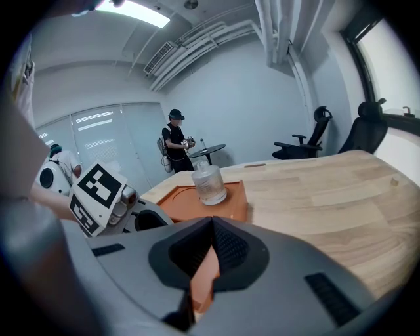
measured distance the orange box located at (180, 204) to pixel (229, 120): 2.08 metres.
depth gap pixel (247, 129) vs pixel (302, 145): 1.04 metres.
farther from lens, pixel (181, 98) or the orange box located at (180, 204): Pixel (181, 98).
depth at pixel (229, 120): 1.97 metres.
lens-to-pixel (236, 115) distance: 1.86 metres.
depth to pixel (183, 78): 1.96 metres.
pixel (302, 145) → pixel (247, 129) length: 1.20 metres.
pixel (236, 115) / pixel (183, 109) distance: 1.40 metres.
